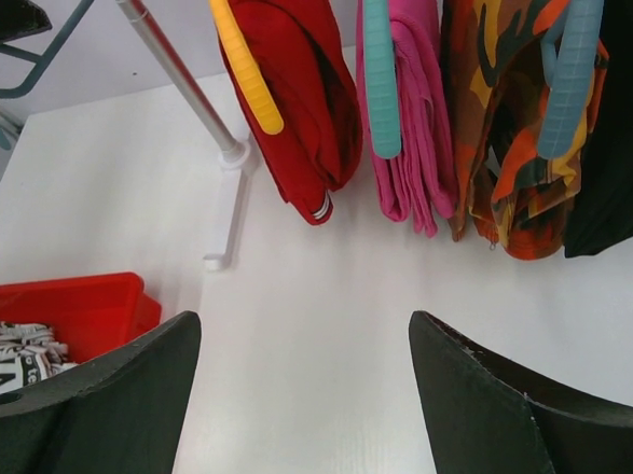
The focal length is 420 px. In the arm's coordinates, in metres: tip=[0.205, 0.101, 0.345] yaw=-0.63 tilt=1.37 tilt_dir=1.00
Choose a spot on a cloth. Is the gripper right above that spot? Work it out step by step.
Cloth: at (415, 182)
Going straight down, the gripper lands at: (398, 428)
Error right in the picture ≈ 0.048 m
Error up in the picture ≈ 0.190 m
Picture right, in the arm's axes = (cos(yaw), sin(yaw)) = (cos(-0.63), sin(-0.63)) = (0.808, -0.589)
Picture up, in the arm's axes = (-sin(yaw), cos(yaw)) = (0.589, 0.808)
Move = error right × picture right + error up × picture up = 0.048 × (0.808, -0.589) + 0.190 × (0.589, 0.808) = (0.151, 0.125) m
New position = tip + move = (0.205, 0.101) + (0.151, 0.125) = (0.356, 0.226) m
Distance to move = √(0.151² + 0.125²) = 0.196 m
Lined up (within 0.02 m)? 0.196 ≥ 0.02, so no
